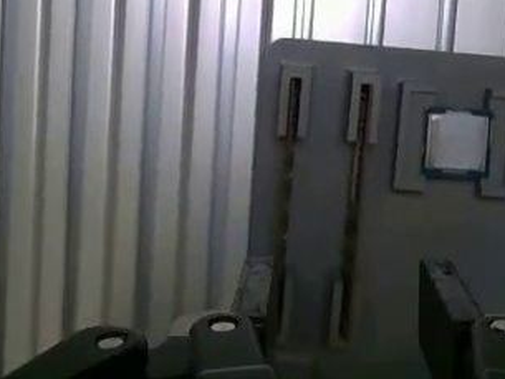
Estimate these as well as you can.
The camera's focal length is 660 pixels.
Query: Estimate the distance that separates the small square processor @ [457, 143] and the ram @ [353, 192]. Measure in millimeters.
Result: 61 mm
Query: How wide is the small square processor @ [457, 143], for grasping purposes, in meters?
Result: 0.033 m
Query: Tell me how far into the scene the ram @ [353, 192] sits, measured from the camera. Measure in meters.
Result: 0.351 m
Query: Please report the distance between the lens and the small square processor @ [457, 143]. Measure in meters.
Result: 0.343 m
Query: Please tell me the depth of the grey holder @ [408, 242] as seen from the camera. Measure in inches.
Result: 14.1 in
